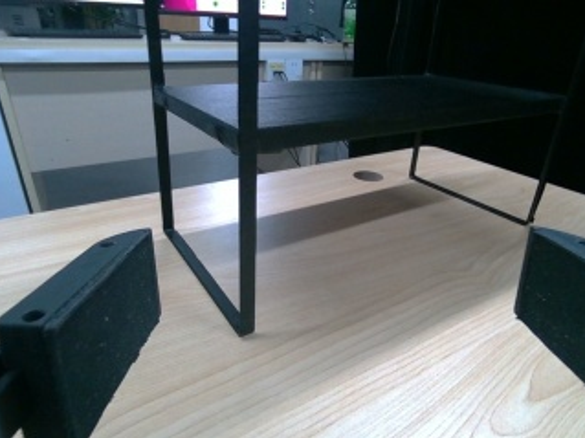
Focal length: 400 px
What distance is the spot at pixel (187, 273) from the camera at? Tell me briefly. The camera is 19.0 in from the spot at pixel (187, 273).
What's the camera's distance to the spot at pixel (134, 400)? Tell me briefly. Estimated at 12.3 in.
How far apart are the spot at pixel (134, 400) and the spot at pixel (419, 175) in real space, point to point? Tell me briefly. It comes to 28.4 in.
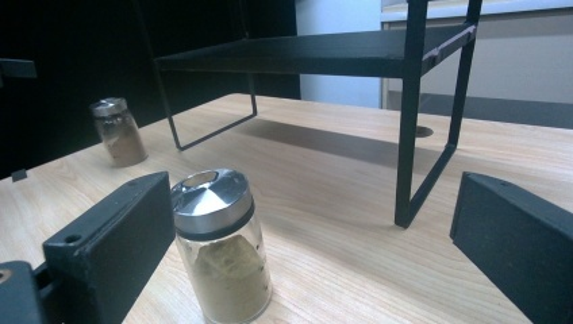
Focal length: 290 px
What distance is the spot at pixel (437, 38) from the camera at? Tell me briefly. The camera is 13.9 in from the spot at pixel (437, 38).
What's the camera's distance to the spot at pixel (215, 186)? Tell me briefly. Estimated at 9.1 in.
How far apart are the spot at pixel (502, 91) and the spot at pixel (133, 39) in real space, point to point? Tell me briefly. It comes to 61.1 in.
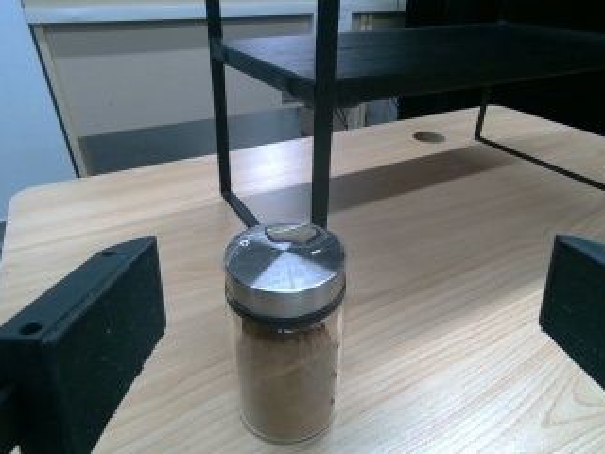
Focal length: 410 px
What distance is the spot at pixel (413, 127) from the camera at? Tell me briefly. The camera is 35.0 in from the spot at pixel (413, 127).
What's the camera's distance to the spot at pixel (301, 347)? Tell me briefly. Estimated at 9.7 in.
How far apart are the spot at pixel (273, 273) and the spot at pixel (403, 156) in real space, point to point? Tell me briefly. It comes to 22.2 in.
